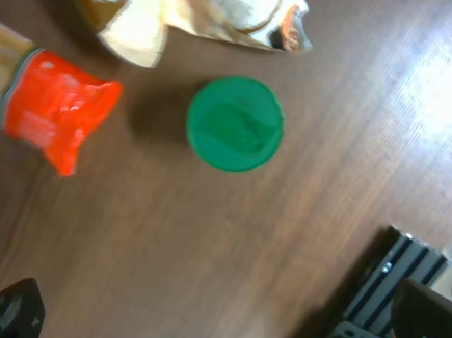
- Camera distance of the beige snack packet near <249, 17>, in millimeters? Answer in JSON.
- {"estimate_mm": 252}
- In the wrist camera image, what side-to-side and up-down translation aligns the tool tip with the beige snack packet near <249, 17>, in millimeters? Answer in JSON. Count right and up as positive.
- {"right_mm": 21, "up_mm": 73}
